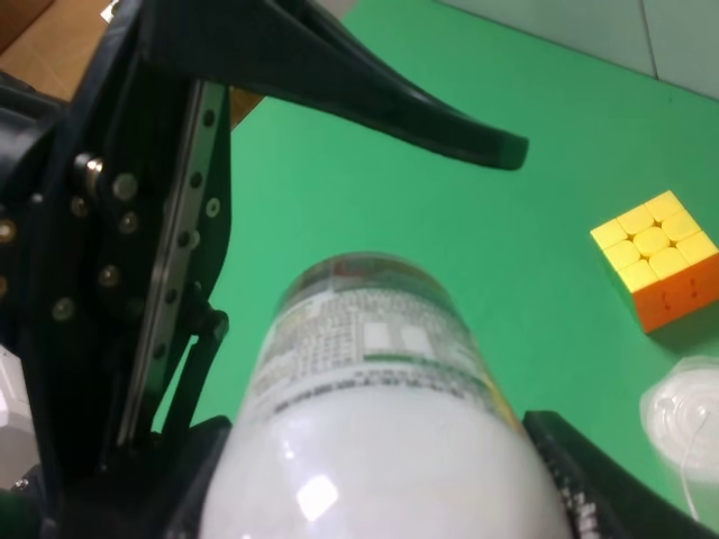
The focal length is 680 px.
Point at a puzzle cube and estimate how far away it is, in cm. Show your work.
Position in the image: (663, 257)
Edge pixels: (636, 207), (691, 312)
Span in the image = √((691 − 636)² + (312 − 207)²) = 119 px
Physical span ≈ 7.4 cm
Distance = focal length × physical span ÷ span in the image = 680 × 7.4 ÷ 119 = 42.3 cm
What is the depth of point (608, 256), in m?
0.406
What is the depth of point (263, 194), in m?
0.670
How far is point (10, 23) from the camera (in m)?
2.556
